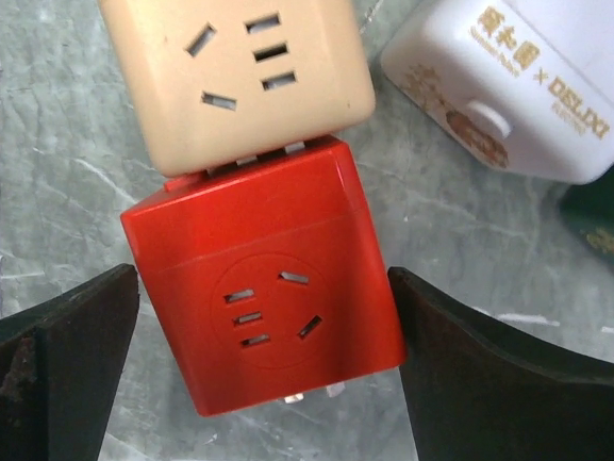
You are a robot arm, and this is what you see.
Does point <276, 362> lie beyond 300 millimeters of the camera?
no
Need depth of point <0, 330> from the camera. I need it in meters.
About 0.089 meters from the camera.
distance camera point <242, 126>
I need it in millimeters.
Close to 104 millimeters.
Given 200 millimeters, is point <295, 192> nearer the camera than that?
yes
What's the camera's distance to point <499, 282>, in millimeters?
Its depth is about 180 millimeters.
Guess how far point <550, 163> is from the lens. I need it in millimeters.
115 millimeters or so.
